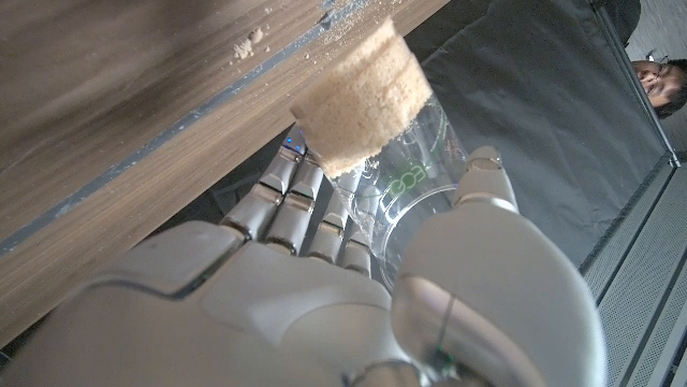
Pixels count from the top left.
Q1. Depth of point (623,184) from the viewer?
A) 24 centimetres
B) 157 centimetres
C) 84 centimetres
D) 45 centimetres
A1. C)

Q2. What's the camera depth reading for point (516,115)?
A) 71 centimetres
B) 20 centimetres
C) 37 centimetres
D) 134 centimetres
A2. A)

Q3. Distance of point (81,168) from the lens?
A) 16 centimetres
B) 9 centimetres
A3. A)

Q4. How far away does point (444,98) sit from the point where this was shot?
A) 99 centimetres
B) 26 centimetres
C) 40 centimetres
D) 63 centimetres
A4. D)

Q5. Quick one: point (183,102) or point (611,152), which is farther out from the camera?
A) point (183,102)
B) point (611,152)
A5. B)

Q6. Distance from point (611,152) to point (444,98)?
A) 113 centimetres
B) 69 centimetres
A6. B)

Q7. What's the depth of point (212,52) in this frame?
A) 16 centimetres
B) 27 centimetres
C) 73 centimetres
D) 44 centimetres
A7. A)

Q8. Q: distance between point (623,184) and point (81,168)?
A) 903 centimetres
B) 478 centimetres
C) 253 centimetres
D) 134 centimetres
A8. D)

